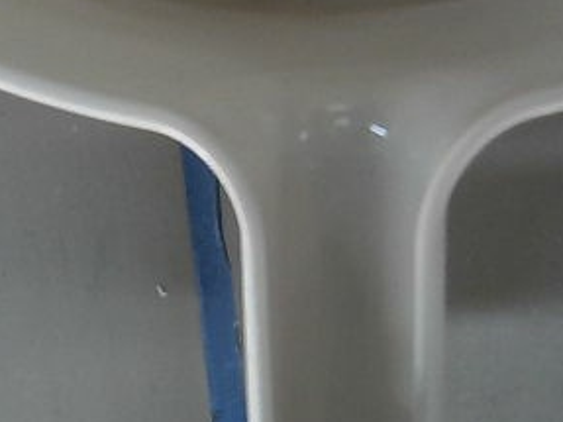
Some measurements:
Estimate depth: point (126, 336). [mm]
248 millimeters
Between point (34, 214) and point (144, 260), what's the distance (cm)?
3.2 centimeters
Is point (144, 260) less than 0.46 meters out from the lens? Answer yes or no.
Yes
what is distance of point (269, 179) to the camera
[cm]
15.3 centimeters
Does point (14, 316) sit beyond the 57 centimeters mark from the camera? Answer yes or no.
No
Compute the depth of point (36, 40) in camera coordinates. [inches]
6.2 inches
